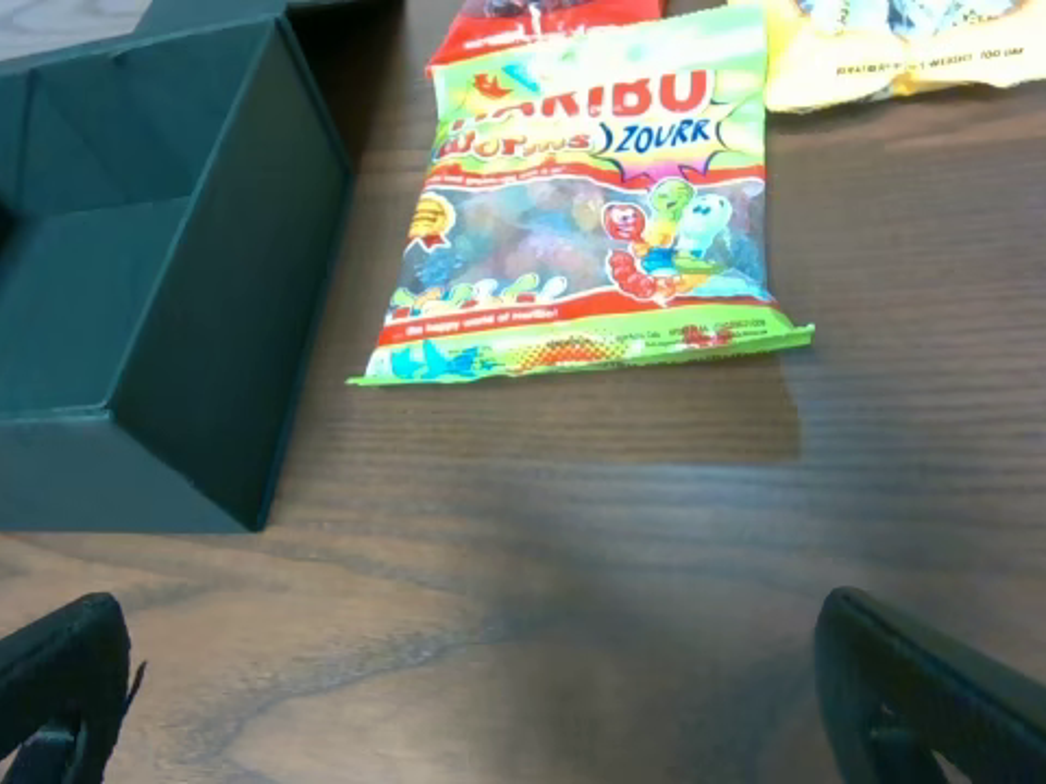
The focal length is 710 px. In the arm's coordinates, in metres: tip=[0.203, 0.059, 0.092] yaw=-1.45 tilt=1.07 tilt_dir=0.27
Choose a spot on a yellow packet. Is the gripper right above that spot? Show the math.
Yellow packet: at (861, 51)
Where the gripper would land: (563, 762)
Gap right in the picture ≈ 0.133 m
Gap up in the picture ≈ 0.229 m
Picture right, in the arm's axes = (cos(yaw), sin(yaw)) = (cos(-1.45), sin(-1.45)) = (0.121, -0.993)
Picture up, in the arm's axes = (-sin(yaw), cos(yaw)) = (0.993, 0.121)
Move = gap right * picture right + gap up * picture up = 0.133 * (0.121, -0.993) + 0.229 * (0.993, 0.121) = (0.243, -0.104) m
Target = tip + move = (0.203, 0.059) + (0.243, -0.104) = (0.446, -0.045) m
Length of the move = sqrt(0.243^2 + (-0.104)^2) = 0.264 m
Lined up (within 0.02 m)? 0.264 >= 0.02, so no
